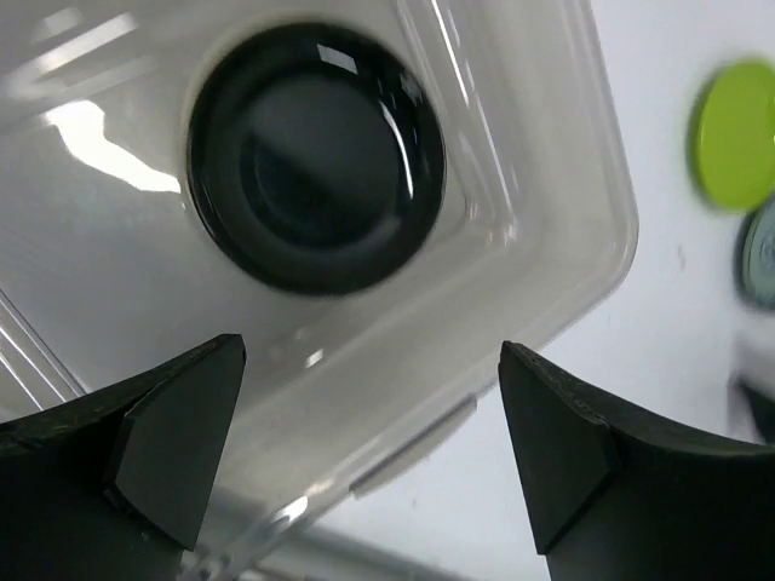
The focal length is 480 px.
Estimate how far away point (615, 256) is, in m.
0.33
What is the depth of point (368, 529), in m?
0.38
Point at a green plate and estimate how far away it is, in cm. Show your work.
Position in the image: (735, 127)
Endpoints: (735, 65), (735, 208)
Span in pixels = 208 − 65 = 143 px
True span ≈ 14.0 cm
Depth = focal length × true span ÷ span in pixels = 480 × 14.0 ÷ 143 = 47.0 cm
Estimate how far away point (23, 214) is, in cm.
24.7
